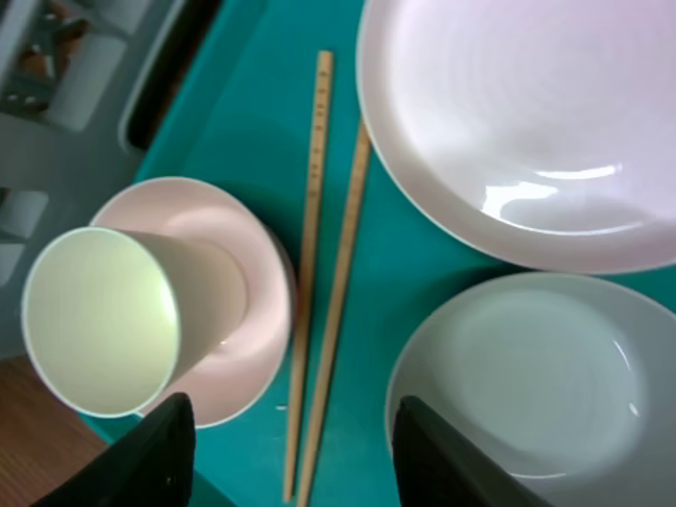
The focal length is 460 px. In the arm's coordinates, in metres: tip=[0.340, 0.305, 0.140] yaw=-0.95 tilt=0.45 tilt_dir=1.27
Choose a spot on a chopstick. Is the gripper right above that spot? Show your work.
Chopstick: at (362, 145)
Spot straight below the gripper: (373, 301)
Offset right in the image ≈ -0.006 m
Offset up in the image ≈ 0.077 m
Image right, in the arm's axes = (cos(yaw), sin(yaw)) = (cos(-0.95), sin(-0.95)) = (0.582, -0.813)
Image up, in the arm's axes = (-sin(yaw), cos(yaw)) = (0.813, 0.582)
Move = offset right · image right + offset up · image up = -0.006 · (0.582, -0.813) + 0.077 · (0.813, 0.582) = (0.059, 0.050) m
New position = tip + move = (0.340, 0.305) + (0.059, 0.050) = (0.399, 0.355) m
Length of the move = √(0.059² + 0.050²) = 0.077 m
Lined up (within 0.02 m)? 0.077 ≥ 0.02, so no
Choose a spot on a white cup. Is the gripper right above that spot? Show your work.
White cup: at (134, 303)
Spot straight below the gripper: (373, 301)
Offset right in the image ≈ -0.088 m
Offset up in the image ≈ 0.006 m
Image right, in the arm's axes = (cos(yaw), sin(yaw)) = (cos(-0.95), sin(-0.95)) = (0.582, -0.813)
Image up, in the arm's axes = (-sin(yaw), cos(yaw)) = (0.813, 0.582)
Move = offset right · image right + offset up · image up = -0.088 · (0.582, -0.813) + 0.006 · (0.813, 0.582) = (-0.046, 0.075) m
New position = tip + move = (0.340, 0.305) + (-0.046, 0.075) = (0.294, 0.380) m
Length of the move = √((-0.046)² + 0.075²) = 0.088 m
Lined up (within 0.02 m)? 0.088 ≥ 0.02, so no
